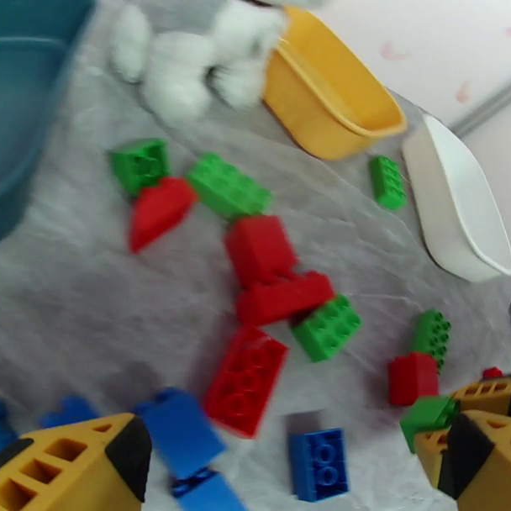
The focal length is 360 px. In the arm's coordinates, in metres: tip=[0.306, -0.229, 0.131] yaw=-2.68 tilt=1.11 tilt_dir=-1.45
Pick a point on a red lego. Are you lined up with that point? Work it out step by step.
Red lego: at (239, 392)
Where the gripper would land if lowered vertically: (199, 436)
Offset right in the picture ≈ 0.028 m
Offset up in the picture ≈ 0.029 m
Picture right, in the arm's axes = (cos(yaw), sin(yaw)) = (cos(-2.68), sin(-2.68)) = (-0.895, -0.445)
Picture up, in the arm's axes = (-sin(yaw), cos(yaw)) = (0.445, -0.895)
Move = offset right × picture right + offset up × picture up = 0.028 × (-0.895, -0.445) + 0.029 × (0.445, -0.895) = (-0.012, -0.038) m
Target = tip + move = (0.306, -0.229) + (-0.012, -0.038) = (0.294, -0.267) m
Length of the move = √((-0.012)² + (-0.038)²) = 0.040 m
Lined up (within 0.02 m)? 0.040 ≥ 0.02, so no
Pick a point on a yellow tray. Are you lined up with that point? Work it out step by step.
Yellow tray: at (314, 94)
Where the gripper would land if lowered vertically: (199, 436)
Offset right in the picture ≈ 0.051 m
Offset up in the picture ≈ 0.276 m
Picture right, in the arm's axes = (cos(yaw), sin(yaw)) = (cos(-2.68), sin(-2.68)) = (-0.895, -0.445)
Picture up, in the arm's axes = (-sin(yaw), cos(yaw)) = (0.445, -0.895)
Move = offset right × picture right + offset up × picture up = 0.051 × (-0.895, -0.445) + 0.276 × (0.445, -0.895) = (0.077, -0.270) m
Target = tip + move = (0.306, -0.229) + (0.077, -0.270) = (0.383, -0.499) m
Length of the move = √(0.077² + (-0.270)²) = 0.281 m
Lined up (within 0.02 m)? 0.281 ≥ 0.02, so no
